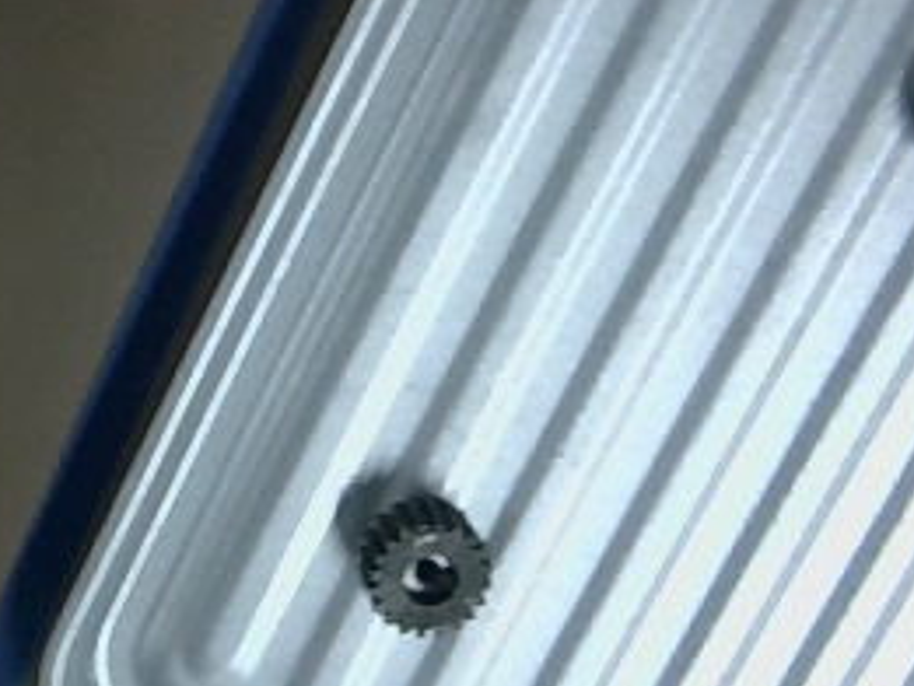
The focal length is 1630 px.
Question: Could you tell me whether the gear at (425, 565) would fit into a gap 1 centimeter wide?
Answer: No

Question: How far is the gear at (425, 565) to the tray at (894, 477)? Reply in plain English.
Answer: The real-world distance between the gear at (425, 565) and the tray at (894, 477) is approximately 8.4 centimeters.

